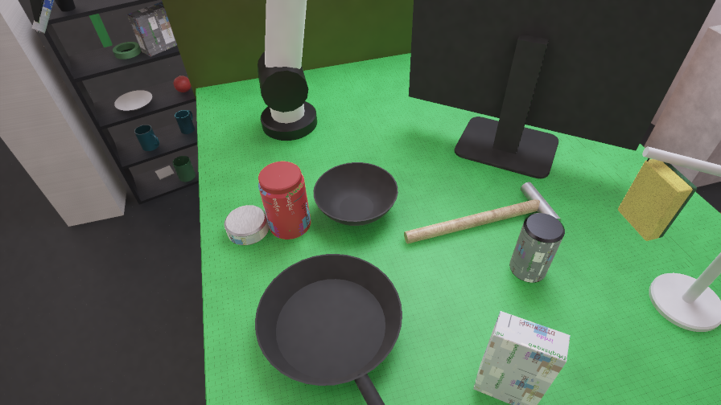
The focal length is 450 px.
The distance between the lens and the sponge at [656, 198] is 59.5 cm.
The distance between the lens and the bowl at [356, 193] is 97.8 cm.
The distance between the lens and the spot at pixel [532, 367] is 57.2 cm.
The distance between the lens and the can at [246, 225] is 88.2 cm.
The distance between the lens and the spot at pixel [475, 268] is 83.6 cm.
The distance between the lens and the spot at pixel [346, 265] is 81.4 cm.
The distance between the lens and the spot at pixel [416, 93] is 109.0 cm.
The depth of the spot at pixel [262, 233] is 88.9 cm.
